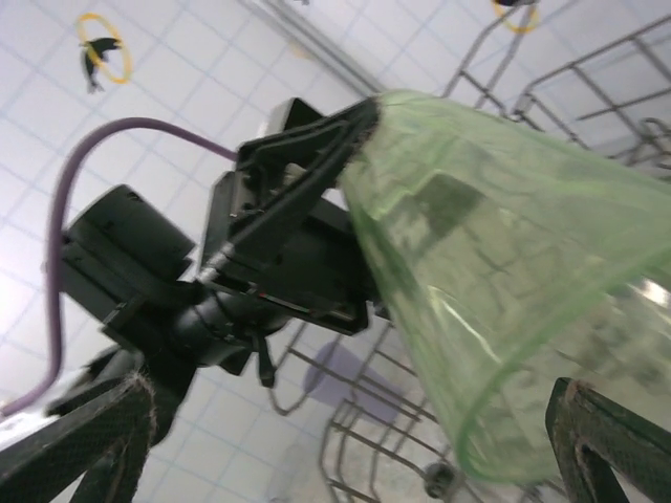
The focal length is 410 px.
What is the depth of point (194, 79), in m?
0.691
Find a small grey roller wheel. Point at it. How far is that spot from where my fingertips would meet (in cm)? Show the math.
Where the fingertips would meet: pixel (348, 401), depth: about 9.5 cm
Small grey roller wheel: pixel (438, 474), depth: about 42.2 cm
Forward = object depth - fingertip depth = 42.2 - 9.5 = 32.7 cm
Right of the fingertips: about 10.1 cm
Down from the fingertips: about 19.6 cm
Total distance = sqrt(forward^2 + right^2 + down^2) = sqrt(32.7^2 + 10.1^2 + 19.6^2) = 39.4 cm
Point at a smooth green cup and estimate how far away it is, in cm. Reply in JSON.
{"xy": [516, 246], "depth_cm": 8.5}
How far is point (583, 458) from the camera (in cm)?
8.1
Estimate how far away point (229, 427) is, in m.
0.710
